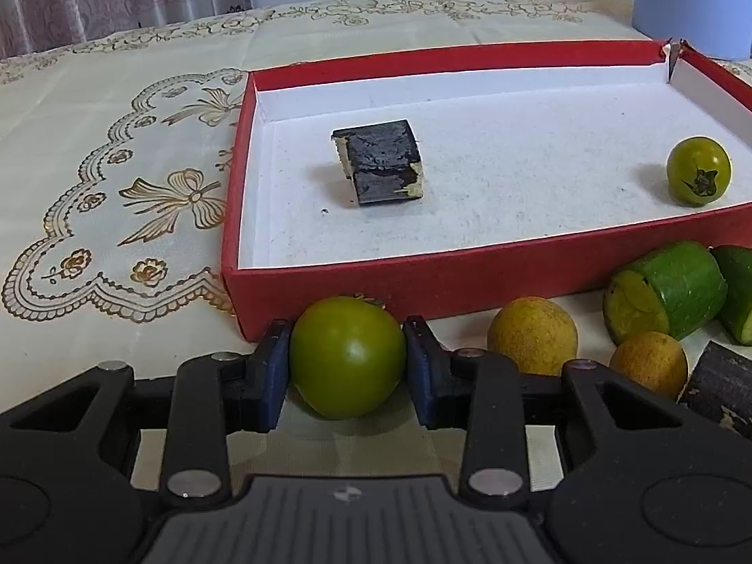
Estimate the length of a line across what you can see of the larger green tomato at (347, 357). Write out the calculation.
Actual span ≈ 3.4 cm
Opposite edges: (347, 296), (347, 419)
Span in pixels = 419 − 296 = 123 px
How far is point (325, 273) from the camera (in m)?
0.154
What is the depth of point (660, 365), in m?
0.122
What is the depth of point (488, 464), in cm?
6.3
